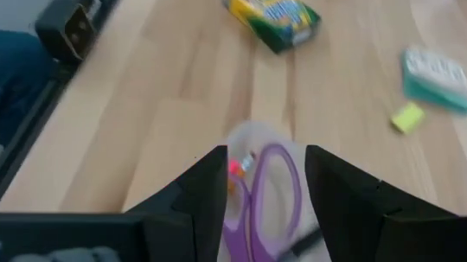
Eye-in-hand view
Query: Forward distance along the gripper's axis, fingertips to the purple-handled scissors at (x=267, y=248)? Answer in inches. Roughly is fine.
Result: Close to 2 in.
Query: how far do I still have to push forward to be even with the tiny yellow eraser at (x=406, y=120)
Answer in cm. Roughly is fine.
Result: Still 18 cm.
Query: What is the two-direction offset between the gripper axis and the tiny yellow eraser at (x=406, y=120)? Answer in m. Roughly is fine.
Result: Go 0.17 m right and 0.06 m down.
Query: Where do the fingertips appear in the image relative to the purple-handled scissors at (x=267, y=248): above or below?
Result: In the image, the fingertips are above the purple-handled scissors at (x=267, y=248).
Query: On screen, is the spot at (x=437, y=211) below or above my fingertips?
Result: In the camera image, the spot at (x=437, y=211) is below the fingertips.
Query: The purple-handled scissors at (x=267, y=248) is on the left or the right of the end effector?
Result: Easy: right.
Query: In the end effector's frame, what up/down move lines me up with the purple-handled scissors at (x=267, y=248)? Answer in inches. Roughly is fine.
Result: It's 4 in down in the gripper's frame.
